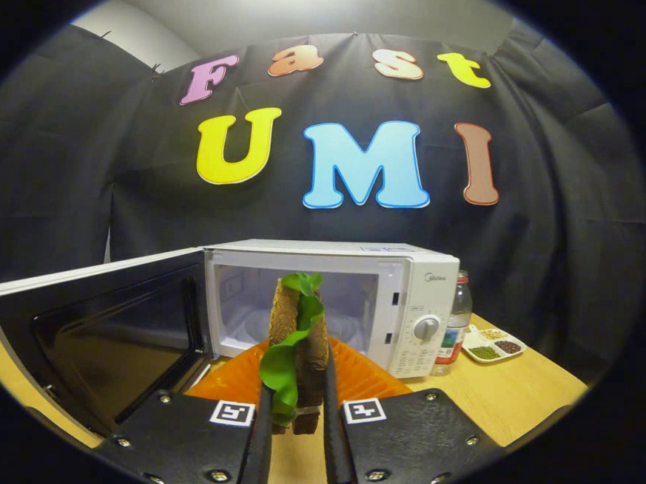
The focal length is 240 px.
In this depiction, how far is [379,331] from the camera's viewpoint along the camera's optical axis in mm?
345

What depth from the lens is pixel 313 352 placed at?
0.344 feet

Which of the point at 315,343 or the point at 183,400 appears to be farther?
the point at 315,343

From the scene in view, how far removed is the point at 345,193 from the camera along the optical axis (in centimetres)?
64.1

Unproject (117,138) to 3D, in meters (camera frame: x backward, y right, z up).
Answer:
(-0.682, -0.893, 0.543)

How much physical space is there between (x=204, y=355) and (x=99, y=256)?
2.666 feet

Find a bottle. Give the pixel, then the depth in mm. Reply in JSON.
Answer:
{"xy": [458, 316], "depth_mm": 323}

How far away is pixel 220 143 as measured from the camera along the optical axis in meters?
0.693

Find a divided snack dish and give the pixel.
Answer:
[493,345]

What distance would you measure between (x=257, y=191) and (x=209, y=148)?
0.269 m

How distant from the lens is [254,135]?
0.678m

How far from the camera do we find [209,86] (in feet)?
2.418

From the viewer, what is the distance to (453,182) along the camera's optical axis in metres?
0.598

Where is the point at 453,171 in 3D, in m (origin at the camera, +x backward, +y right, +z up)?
(-0.596, 0.379, 0.231)

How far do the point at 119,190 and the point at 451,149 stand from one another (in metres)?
1.236

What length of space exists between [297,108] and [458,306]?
29.87 inches

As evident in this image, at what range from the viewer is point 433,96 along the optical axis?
61.1 cm

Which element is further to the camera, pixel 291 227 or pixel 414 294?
pixel 291 227

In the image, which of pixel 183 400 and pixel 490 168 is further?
pixel 490 168
